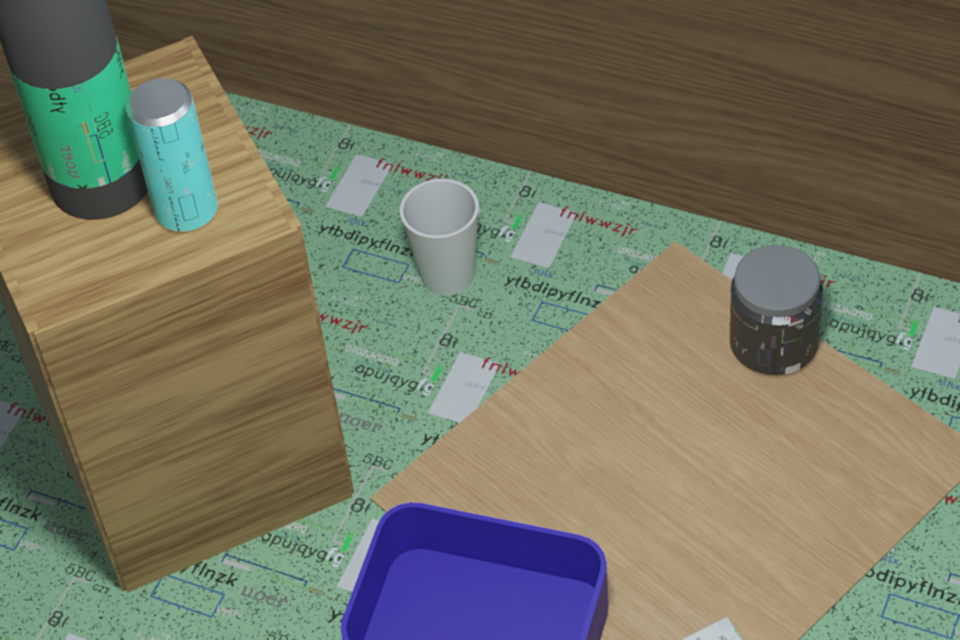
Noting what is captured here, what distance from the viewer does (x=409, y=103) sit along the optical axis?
3.703 metres

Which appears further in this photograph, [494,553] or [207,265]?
[494,553]

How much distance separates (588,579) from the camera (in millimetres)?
2065

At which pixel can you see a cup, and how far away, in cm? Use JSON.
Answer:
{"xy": [442, 233], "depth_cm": 231.6}

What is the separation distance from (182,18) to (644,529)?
6.616ft

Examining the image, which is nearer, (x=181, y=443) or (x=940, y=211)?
(x=181, y=443)

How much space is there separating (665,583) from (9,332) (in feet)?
2.427

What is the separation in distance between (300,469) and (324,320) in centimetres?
25.1

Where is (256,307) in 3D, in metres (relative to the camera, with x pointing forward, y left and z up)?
(1.900, 0.189, 0.011)

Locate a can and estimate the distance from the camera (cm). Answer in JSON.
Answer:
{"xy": [172, 154], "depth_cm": 178.5}

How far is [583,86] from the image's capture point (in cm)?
369.9

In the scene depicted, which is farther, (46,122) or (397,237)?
(397,237)

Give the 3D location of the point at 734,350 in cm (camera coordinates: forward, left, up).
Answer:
(221.5, -25.1, -3.0)

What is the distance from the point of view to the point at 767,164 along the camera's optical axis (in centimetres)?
356.2

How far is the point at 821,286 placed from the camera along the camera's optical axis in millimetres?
2165

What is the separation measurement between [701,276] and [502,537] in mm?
401

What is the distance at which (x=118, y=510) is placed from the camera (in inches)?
79.24

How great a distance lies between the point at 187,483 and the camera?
2.029 m

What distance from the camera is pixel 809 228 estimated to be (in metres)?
3.473
